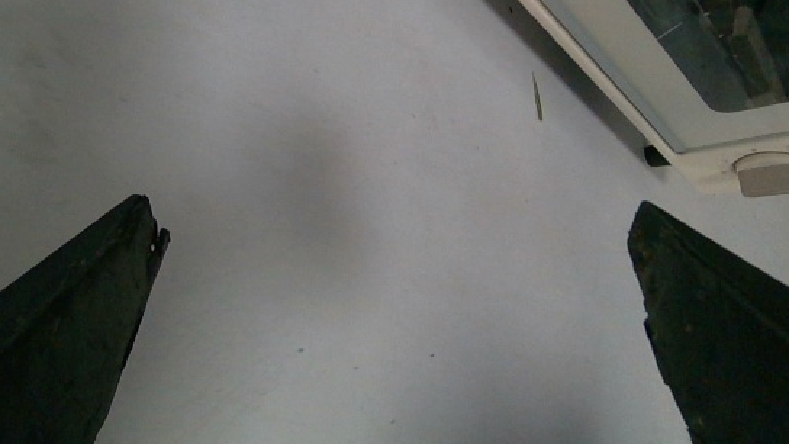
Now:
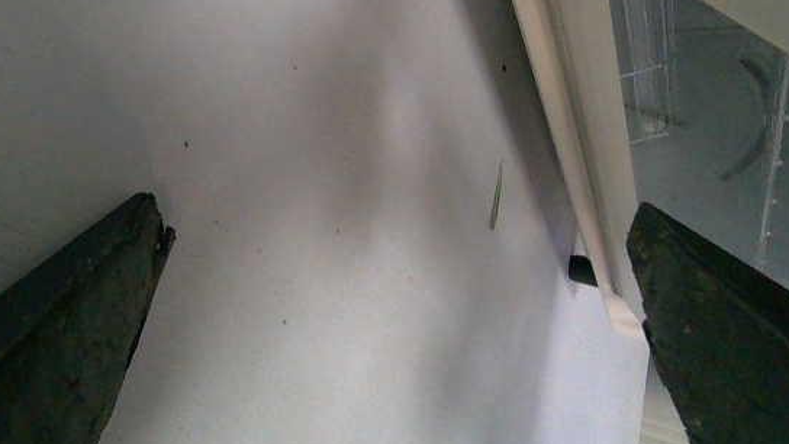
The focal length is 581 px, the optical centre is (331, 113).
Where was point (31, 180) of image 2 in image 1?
[256, 95]
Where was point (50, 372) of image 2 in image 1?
on the gripper
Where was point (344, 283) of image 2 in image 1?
[427, 150]
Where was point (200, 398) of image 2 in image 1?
[359, 200]
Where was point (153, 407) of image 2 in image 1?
[336, 199]
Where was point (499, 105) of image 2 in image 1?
[517, 37]
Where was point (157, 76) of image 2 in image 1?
[291, 46]
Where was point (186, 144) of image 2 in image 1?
[314, 76]
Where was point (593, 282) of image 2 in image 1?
[671, 162]
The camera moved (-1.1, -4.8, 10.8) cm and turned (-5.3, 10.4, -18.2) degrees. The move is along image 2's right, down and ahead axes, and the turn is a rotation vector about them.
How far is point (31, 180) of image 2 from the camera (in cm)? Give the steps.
Same point in image 1: (256, 95)
Lens distortion: small
Corrected for the turn = (256, 95) rotated by (5.3, -10.4, 18.2) degrees = (164, -1)
Disparity in y = -1 - 180 = -181 px
Pixels from centre = -1 - 113 = -114 px
Depth = (focal length · move down - pixels from centre · move ahead) / disparity = (581 · (-4.8) - (-114) · 10.8) / (-181) = (-2788.8 - (-1231.2)) / (-181) = -1557.6 / (-181) = 8.6 cm
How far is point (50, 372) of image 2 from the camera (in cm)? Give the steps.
Same point in image 1: it moves with the camera, so can't triangulate
Estimated depth ≈ 7.0 cm
